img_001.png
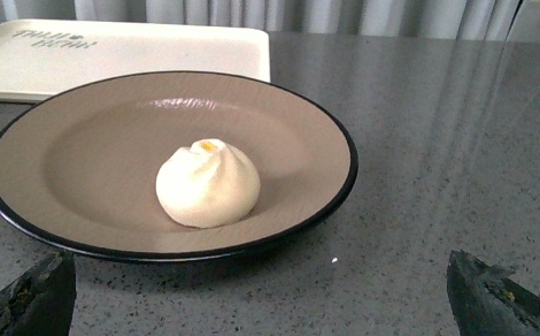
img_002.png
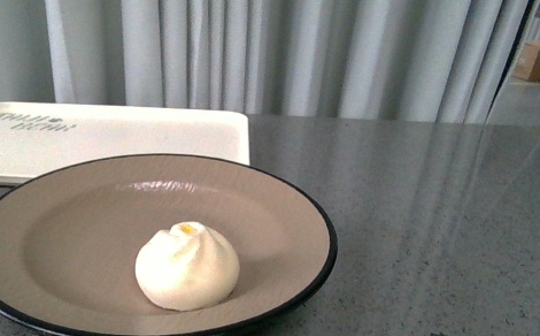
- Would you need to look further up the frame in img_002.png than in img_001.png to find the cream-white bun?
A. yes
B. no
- B
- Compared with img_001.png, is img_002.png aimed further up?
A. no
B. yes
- B
